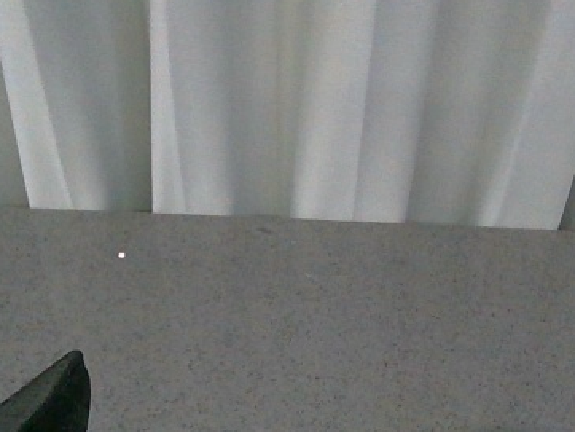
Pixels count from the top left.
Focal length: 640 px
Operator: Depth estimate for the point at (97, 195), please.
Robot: Roughly 676 millimeters.
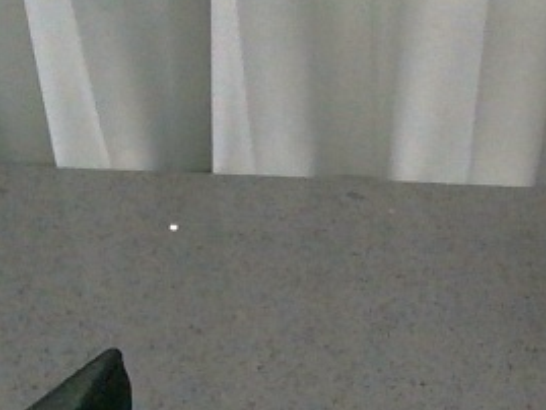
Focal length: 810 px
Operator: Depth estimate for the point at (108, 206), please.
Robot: Roughly 662 millimeters.
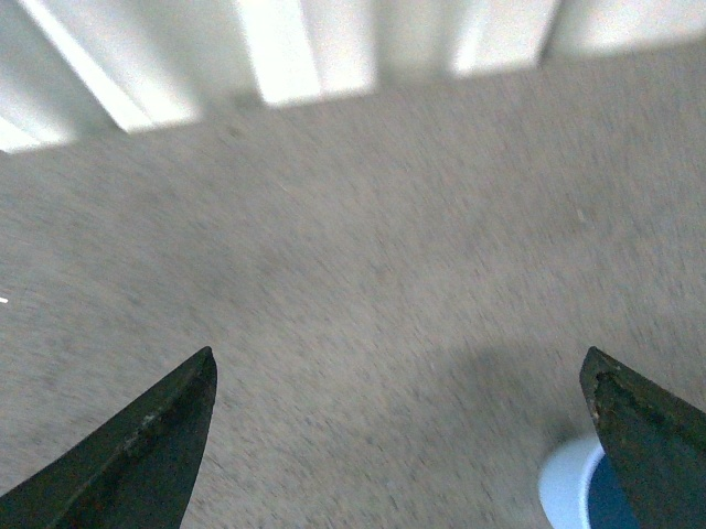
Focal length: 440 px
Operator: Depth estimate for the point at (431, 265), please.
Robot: Roughly 396 millimeters.
